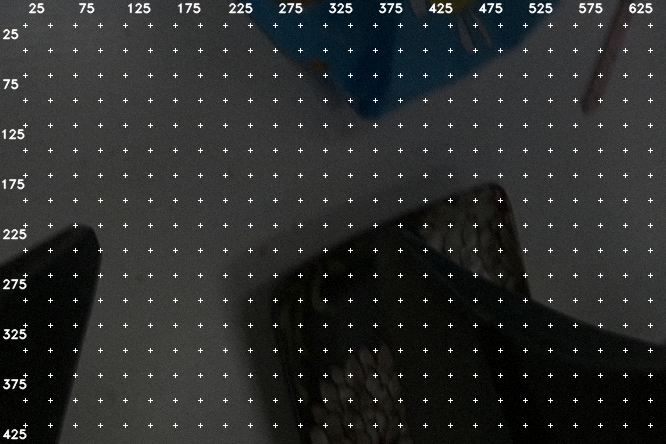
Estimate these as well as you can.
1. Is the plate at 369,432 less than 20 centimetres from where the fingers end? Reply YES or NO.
NO
